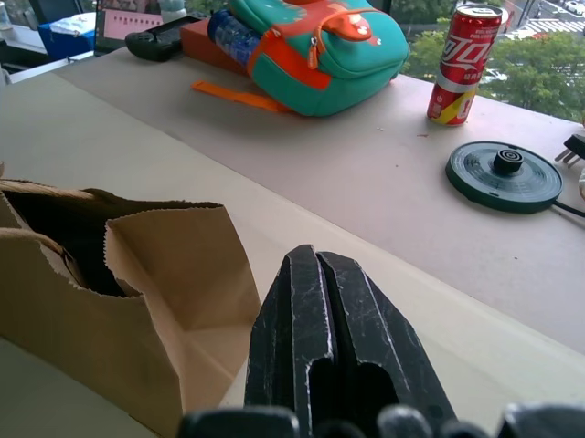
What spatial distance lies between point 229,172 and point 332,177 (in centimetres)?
11.8

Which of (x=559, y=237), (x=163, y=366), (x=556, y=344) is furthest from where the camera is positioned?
(x=559, y=237)

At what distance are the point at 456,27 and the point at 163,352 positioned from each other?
0.481 metres

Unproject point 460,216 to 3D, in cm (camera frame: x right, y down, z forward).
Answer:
(17.7, -0.3, 37.1)

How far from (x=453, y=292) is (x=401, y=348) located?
272 millimetres

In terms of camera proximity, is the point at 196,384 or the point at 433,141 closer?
the point at 196,384

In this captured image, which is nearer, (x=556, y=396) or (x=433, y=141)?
(x=556, y=396)

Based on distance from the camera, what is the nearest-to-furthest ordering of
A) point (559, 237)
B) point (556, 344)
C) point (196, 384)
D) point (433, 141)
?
point (196, 384), point (556, 344), point (559, 237), point (433, 141)

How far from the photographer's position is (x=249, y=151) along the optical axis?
0.453 m

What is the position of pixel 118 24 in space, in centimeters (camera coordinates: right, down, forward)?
(-47.5, -54.8, 99.9)

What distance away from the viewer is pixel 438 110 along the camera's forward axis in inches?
19.53

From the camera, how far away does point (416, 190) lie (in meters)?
0.402

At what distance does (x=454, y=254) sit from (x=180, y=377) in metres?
0.264

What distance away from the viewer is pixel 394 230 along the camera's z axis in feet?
1.170

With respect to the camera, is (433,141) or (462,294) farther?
(433,141)

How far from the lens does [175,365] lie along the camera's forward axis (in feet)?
0.528

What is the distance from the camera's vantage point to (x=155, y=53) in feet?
2.121

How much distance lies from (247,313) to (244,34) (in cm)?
40.0

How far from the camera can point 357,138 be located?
477 millimetres

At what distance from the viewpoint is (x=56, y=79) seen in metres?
0.612

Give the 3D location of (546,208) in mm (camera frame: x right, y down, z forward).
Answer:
(272, -12, 378)

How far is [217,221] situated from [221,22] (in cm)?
43.1

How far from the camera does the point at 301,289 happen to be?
0.071m
